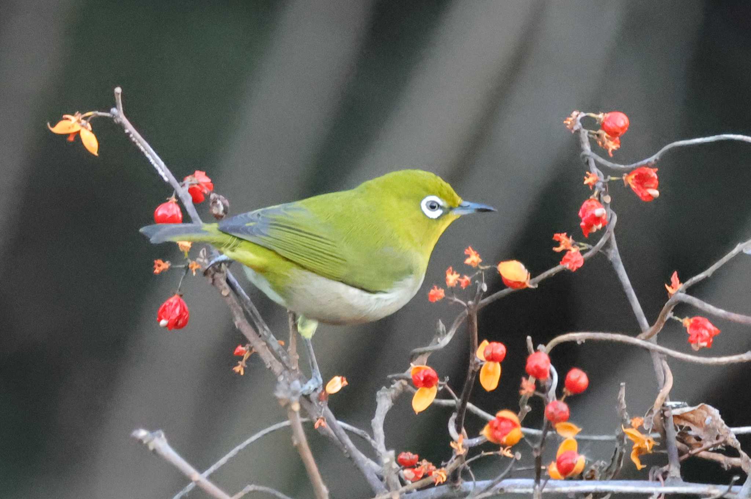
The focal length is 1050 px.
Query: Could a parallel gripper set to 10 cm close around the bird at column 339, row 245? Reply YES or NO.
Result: YES
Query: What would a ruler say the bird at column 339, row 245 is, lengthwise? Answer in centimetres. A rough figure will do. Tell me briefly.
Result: I'd guess 11 cm.
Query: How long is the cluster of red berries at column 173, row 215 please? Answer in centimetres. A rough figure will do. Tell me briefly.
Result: I make the cluster of red berries at column 173, row 215 about 4 cm.
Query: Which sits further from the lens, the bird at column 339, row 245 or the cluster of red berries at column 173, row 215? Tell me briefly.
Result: Farther: the bird
